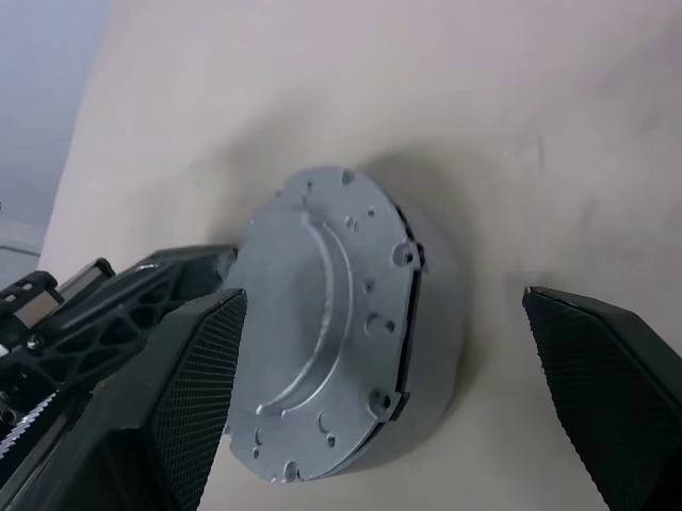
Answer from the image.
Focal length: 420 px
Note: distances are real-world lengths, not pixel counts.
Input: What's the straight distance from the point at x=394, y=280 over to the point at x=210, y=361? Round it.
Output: approximately 2 inches
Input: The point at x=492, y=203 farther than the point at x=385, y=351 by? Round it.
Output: approximately 1 inch
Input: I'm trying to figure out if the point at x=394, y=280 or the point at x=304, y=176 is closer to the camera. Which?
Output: the point at x=394, y=280
